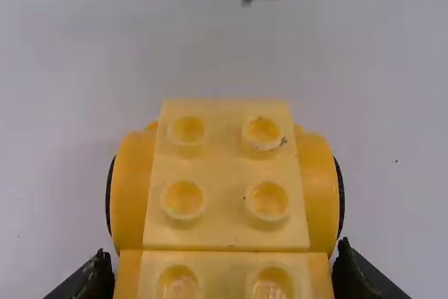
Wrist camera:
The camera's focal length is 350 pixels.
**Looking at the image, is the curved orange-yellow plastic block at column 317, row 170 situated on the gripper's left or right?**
Right

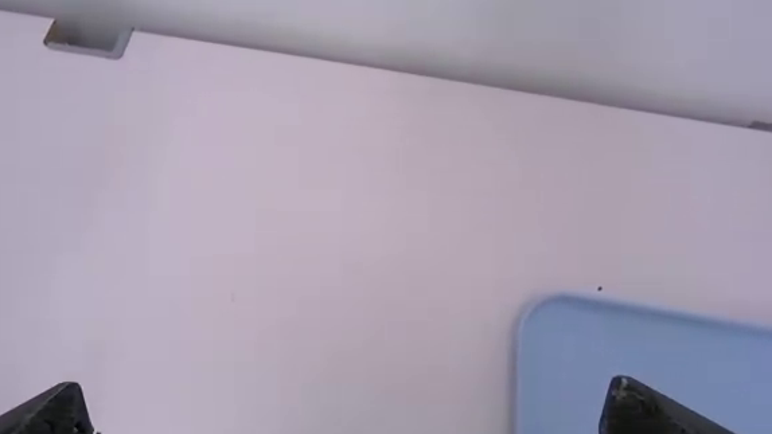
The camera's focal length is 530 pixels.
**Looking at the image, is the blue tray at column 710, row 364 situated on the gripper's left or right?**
Right

